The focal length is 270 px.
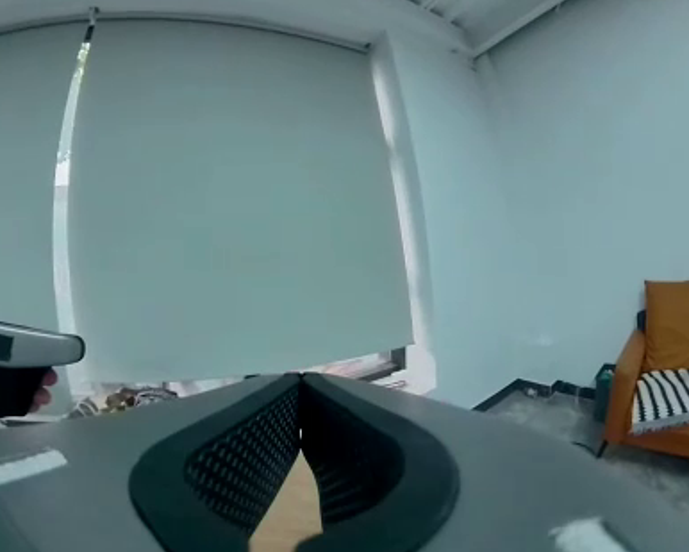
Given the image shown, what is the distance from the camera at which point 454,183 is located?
5.196ft

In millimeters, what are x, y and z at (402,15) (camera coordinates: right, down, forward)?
(467, -1726, 1343)

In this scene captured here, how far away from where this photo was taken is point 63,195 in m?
0.758

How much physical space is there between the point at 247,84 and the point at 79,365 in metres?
1.607

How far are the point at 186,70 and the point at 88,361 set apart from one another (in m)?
1.493

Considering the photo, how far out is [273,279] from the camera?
1.234 metres

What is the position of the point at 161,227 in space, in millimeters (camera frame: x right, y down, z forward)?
(-789, -196, 989)

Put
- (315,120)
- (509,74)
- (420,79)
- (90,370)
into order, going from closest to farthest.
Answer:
(90,370) → (315,120) → (420,79) → (509,74)

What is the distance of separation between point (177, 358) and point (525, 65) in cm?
300.2

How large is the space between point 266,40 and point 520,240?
225.1 centimetres

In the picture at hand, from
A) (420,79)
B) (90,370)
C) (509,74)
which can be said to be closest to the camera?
(90,370)

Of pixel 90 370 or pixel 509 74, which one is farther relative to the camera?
pixel 509 74

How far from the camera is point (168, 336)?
1.020 metres

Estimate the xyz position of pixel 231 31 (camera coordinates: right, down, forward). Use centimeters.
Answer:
(-60.0, -138.2, 107.0)

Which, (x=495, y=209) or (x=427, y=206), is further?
(x=495, y=209)

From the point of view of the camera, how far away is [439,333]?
4.887ft

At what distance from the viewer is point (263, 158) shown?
119.3 cm

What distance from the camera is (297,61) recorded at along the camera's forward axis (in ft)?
4.182

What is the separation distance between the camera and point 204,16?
3.223 feet

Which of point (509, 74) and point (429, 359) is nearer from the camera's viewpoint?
point (429, 359)

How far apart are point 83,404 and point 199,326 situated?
25.68 inches

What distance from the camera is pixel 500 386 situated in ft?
6.097

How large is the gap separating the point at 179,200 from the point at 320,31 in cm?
144.9
